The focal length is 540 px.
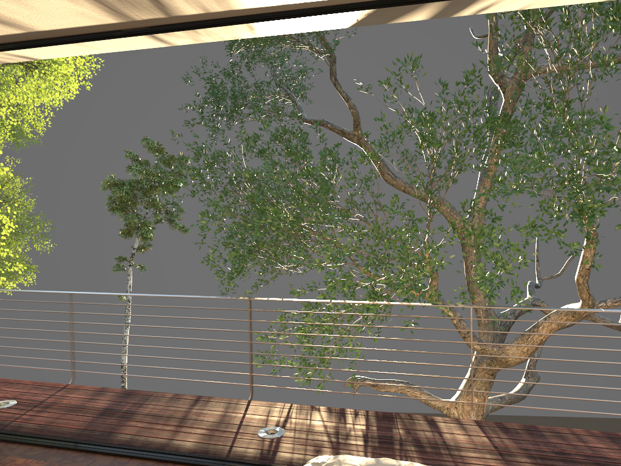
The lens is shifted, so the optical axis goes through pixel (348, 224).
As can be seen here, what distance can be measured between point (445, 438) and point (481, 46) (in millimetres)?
5182

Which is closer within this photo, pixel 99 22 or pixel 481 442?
pixel 99 22

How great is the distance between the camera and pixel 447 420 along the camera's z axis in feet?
11.8

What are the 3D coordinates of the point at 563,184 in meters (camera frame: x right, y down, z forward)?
(2.29, -0.43, 5.70)

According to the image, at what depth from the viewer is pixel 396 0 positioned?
8.77 ft

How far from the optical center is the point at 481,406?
439 inches

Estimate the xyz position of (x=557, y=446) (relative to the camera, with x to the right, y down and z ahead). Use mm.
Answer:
(1245, 1322, 3196)

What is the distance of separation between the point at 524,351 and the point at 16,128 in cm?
1261

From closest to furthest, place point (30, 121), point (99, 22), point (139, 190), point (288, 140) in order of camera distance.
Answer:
point (99, 22) < point (288, 140) < point (30, 121) < point (139, 190)

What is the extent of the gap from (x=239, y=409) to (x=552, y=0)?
3.34 m

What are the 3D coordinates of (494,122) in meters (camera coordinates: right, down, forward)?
(1.86, -1.29, 6.78)

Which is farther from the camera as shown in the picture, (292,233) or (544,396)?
(292,233)

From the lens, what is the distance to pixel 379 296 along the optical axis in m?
6.66

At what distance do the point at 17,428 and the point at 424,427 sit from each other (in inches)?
107

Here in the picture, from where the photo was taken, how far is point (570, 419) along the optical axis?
24.0 meters

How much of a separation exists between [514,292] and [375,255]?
70.3 inches

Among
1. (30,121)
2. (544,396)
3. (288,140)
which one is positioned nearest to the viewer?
(544,396)

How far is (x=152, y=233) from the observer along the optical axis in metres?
21.0

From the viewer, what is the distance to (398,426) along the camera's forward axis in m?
3.53

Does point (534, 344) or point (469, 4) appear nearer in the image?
point (469, 4)

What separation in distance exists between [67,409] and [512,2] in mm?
4044

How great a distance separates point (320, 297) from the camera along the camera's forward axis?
6.54 meters

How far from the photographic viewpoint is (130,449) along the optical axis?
3.25m
